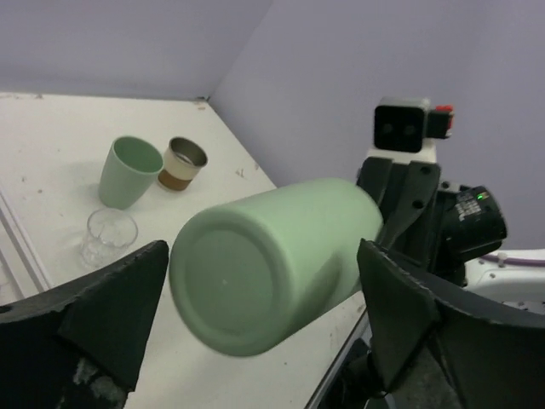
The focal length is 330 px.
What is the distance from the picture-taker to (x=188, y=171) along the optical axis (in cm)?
60.3

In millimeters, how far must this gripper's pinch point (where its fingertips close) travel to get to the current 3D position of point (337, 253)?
36

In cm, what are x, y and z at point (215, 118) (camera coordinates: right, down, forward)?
(-17.2, -24.7, 92.1)

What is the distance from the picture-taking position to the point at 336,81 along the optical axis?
0.810m

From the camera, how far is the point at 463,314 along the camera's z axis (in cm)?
6.4

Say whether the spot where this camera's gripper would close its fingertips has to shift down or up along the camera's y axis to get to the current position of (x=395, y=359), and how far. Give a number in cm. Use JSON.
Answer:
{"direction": "down", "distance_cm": 2.1}

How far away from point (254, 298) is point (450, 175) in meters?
0.724

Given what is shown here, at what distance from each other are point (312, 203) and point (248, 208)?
4.0 centimetres

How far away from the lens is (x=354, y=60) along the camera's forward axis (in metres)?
0.778

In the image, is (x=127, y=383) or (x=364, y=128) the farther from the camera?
(x=364, y=128)

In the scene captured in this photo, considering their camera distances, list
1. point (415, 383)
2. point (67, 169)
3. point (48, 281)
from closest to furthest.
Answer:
point (415, 383), point (48, 281), point (67, 169)

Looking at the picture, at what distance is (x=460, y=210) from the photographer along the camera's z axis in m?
0.295

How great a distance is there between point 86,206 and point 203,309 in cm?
45.1

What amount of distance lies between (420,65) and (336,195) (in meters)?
0.668

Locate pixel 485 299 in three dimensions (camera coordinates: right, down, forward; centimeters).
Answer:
(4.9, 2.2, 7.8)

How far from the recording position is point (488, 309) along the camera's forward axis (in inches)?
2.71

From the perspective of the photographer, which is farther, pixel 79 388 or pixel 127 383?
pixel 127 383

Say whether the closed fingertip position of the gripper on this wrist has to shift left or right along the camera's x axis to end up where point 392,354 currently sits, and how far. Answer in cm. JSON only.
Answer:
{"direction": "right", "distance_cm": 4.3}

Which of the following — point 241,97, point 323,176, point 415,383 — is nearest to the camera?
point 415,383

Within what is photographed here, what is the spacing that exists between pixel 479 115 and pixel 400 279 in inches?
28.63

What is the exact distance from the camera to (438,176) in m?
0.239

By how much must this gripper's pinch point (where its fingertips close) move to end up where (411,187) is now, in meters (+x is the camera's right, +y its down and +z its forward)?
(0.104, -0.039, 0.090)

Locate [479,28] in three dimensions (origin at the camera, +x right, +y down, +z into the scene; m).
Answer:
(0.397, -0.351, 0.645)

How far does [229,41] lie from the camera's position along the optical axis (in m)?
0.858

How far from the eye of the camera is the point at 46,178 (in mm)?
490

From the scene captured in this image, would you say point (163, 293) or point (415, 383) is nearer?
point (415, 383)

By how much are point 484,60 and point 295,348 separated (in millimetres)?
667
